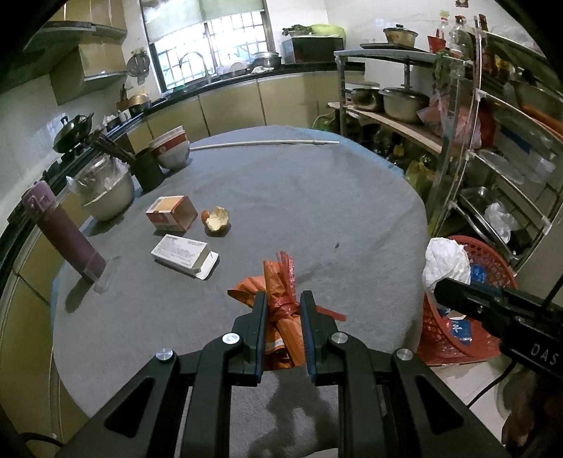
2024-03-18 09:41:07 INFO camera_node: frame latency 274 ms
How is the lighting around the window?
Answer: The window is very bright, with daylight coming in from outside.
Relative to the camera, is pixel 306,87 farther off than the orange wrapper at 281,282? True or false?
Answer: true
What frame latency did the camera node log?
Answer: The camera node logged a frame latency of 274 ms.
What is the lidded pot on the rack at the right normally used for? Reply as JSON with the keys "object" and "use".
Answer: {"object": "lidded pot", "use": "cooking food"}
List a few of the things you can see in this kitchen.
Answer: Table, bowls, small boxes, pots, metal rack, red basket
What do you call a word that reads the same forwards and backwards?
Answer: A word that reads the same in both directions is called a palindrome.
